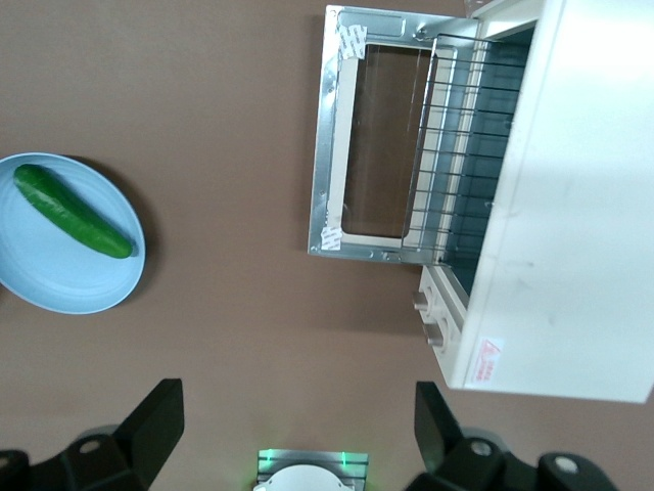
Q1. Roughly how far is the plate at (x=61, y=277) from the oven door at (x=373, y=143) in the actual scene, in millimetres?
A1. They're about 474 mm apart.

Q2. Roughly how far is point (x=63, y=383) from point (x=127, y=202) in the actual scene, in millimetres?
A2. They're about 353 mm apart.

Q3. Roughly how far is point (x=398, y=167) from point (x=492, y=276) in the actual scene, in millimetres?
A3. They're about 223 mm apart.

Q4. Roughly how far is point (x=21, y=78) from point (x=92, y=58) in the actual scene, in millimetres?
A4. They're about 90 mm apart.

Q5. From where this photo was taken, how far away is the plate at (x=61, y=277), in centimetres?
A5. Around 55.5 cm.

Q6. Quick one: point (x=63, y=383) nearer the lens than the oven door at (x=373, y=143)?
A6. No

